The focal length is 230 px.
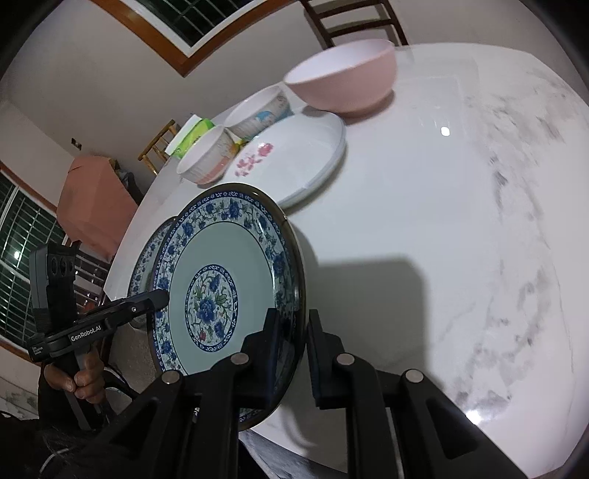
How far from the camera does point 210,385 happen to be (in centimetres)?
6.3

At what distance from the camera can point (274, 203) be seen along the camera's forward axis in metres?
0.147

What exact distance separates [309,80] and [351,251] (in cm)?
18.0

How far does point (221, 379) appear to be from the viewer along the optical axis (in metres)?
0.067

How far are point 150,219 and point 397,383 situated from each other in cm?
61.9

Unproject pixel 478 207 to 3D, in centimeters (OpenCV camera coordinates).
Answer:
(14.0, -3.5, 12.3)

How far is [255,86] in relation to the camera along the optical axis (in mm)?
995

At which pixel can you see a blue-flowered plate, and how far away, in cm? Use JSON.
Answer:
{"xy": [228, 251], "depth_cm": 17.2}

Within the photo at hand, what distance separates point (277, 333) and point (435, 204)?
5.77 inches

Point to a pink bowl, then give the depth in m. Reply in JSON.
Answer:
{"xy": [346, 77], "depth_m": 0.167}

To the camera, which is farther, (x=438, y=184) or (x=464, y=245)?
(x=438, y=184)

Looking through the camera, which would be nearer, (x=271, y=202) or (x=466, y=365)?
(x=466, y=365)

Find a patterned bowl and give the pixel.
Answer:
[257, 110]

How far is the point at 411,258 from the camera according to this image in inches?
5.53

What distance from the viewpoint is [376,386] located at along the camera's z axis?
62 millimetres

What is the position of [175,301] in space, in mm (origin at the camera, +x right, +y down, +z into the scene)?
(-113, 46, 199)

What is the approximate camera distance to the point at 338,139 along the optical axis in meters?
0.218

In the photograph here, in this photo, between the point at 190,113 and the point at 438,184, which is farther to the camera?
the point at 190,113

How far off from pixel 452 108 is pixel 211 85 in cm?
135.3

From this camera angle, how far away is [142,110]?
117.7 cm
